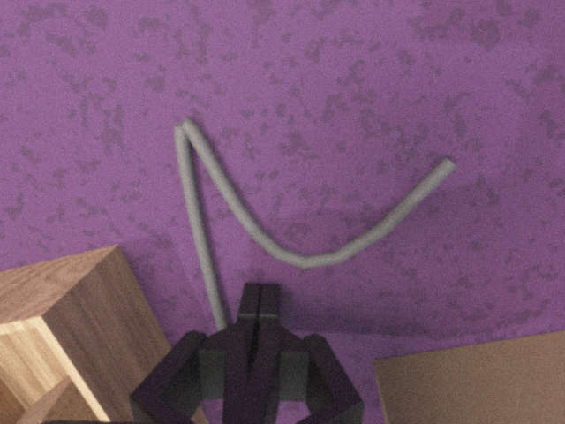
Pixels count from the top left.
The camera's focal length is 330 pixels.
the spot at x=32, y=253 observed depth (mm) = 149
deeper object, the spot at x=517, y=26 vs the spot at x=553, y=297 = spot at x=553, y=297
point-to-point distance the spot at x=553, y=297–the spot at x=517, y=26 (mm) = 116
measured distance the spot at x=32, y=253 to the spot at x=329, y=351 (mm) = 139
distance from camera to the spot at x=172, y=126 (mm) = 125
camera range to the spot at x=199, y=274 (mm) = 150
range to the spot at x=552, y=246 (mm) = 137
